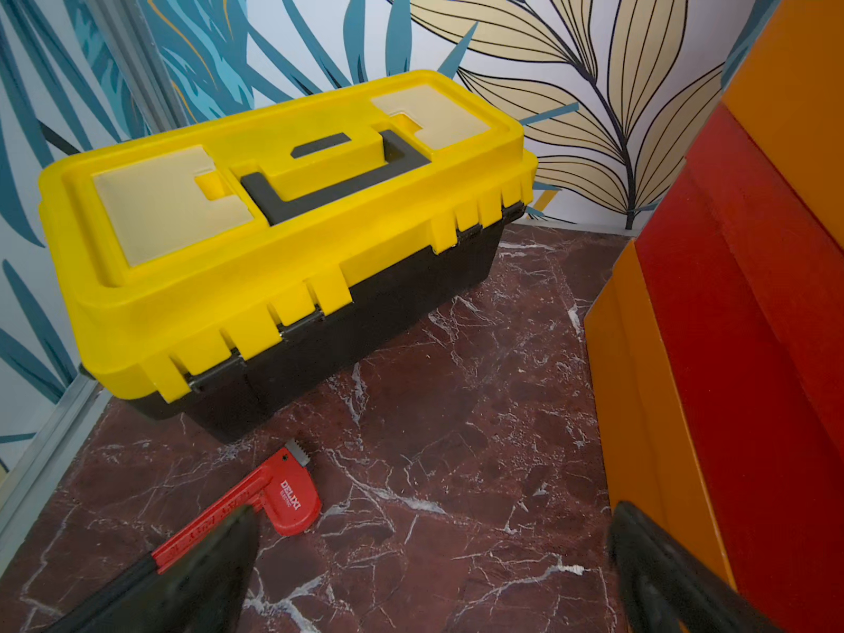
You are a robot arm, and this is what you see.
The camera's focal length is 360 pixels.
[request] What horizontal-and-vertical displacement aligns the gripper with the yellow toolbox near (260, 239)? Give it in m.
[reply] Just 0.101 meters to the left and 0.032 meters up.
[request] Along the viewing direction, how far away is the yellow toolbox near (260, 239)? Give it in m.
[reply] The yellow toolbox near (260, 239) sits about 0.207 meters away.
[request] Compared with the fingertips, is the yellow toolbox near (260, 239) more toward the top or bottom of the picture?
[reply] The yellow toolbox near (260, 239) is nearer the top of the picture than the fingertips.
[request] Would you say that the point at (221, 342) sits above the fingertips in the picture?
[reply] Yes.
